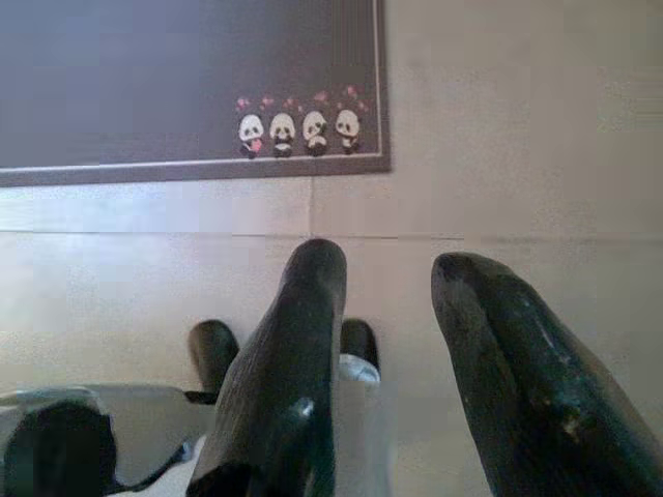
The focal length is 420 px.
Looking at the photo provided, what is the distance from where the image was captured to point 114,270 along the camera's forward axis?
651 mm

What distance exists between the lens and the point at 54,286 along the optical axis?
0.657 meters

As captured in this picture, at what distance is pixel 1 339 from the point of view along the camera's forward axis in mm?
659

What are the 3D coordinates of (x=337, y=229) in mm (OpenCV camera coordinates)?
(10, -23, 634)

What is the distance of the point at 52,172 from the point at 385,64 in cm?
55.6

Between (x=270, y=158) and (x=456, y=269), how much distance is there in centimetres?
58.3

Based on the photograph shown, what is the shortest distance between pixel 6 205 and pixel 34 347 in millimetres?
232

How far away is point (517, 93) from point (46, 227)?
2.528ft

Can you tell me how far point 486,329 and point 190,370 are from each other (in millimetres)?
638

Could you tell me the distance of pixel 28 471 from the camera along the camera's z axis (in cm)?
26.1

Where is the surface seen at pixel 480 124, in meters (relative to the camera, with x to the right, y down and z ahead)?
(0.229, -0.184, 0.638)

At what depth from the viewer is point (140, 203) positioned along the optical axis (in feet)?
2.141

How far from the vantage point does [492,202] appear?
0.630 metres

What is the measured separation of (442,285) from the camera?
0.313 feet

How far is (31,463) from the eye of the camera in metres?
0.264

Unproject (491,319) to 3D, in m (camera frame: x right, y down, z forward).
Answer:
(0.027, 0.013, 0.069)

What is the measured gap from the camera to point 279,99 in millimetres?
646

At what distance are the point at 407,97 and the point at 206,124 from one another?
1.033ft
